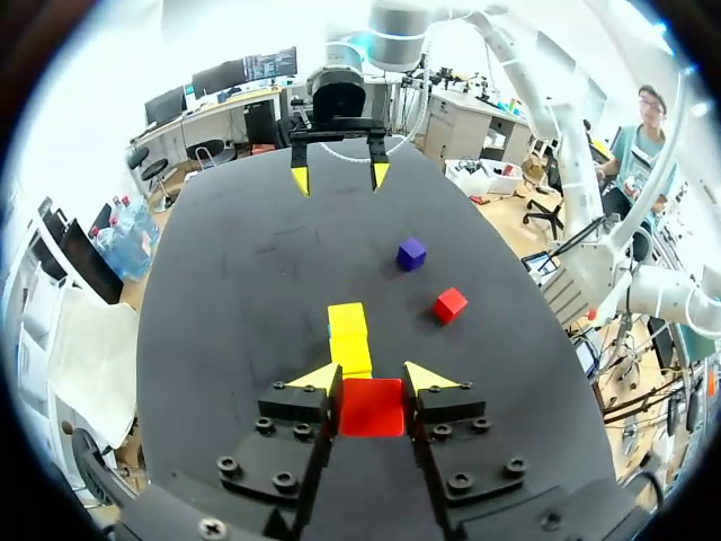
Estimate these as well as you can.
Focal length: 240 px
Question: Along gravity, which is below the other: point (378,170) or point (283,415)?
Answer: point (378,170)

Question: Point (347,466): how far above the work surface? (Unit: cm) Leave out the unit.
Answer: 0

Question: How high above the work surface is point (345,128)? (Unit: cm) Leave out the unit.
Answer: 17

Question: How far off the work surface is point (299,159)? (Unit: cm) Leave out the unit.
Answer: 14

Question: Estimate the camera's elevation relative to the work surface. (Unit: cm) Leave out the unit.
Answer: 27

